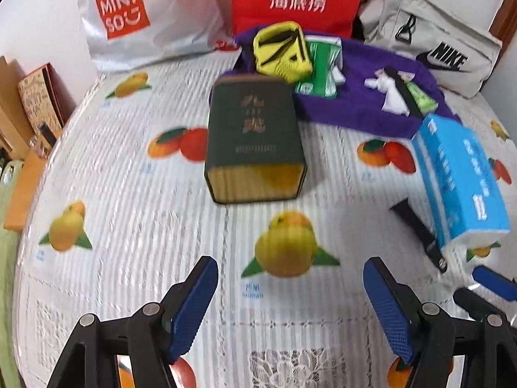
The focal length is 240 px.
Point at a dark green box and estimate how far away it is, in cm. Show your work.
Location: (251, 136)
Opposite edges: (207, 140), (300, 136)
Size in the image = √((300 - 207)² + (140 - 136)²) = 93 px
True size ≈ 7.6 cm
Depth = focal length × true size / size in the image = 240 × 7.6 / 93 = 19.6 cm
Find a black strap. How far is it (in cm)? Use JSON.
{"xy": [419, 230], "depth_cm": 23.1}
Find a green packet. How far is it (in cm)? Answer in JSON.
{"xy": [318, 69], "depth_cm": 28.4}
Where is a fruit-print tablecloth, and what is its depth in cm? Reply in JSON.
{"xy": [137, 219], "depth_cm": 20.4}
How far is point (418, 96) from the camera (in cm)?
31.6
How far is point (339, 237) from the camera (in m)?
0.221
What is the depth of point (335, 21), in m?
0.356
